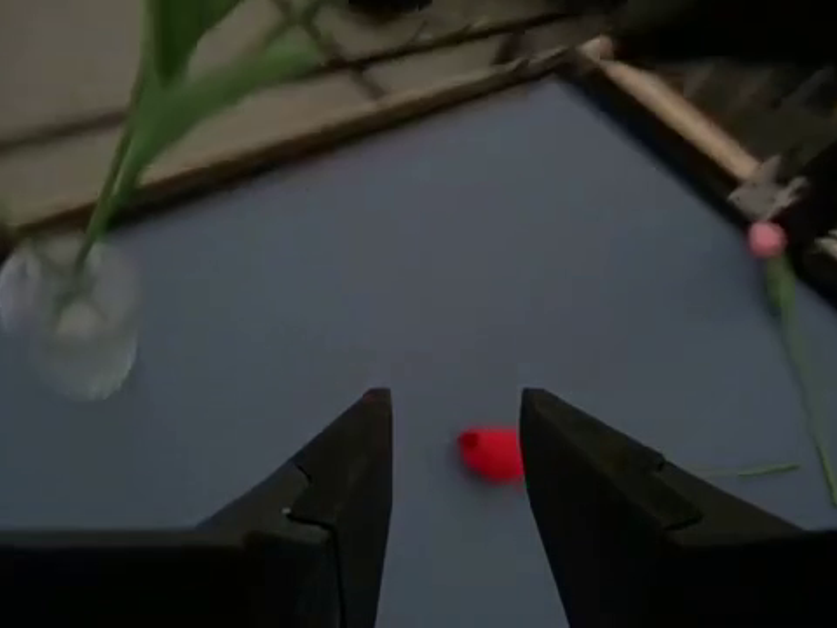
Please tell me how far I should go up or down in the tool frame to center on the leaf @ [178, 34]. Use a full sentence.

The up/down offset of the leaf @ [178, 34] from the tool axis, in the end effector's frame, is 8.2 cm up.

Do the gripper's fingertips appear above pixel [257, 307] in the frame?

No.

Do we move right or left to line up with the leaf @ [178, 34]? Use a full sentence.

Aligning the TCP with the leaf @ [178, 34] requires a shift to the left.

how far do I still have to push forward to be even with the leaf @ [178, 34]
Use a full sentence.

Projected onto the approach axis, the distance from the fingertips to the leaf @ [178, 34] comes to 11.9 cm.

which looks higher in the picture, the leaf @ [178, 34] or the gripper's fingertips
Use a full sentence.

In the picture, the leaf @ [178, 34] appears higher than the gripper's fingertips.

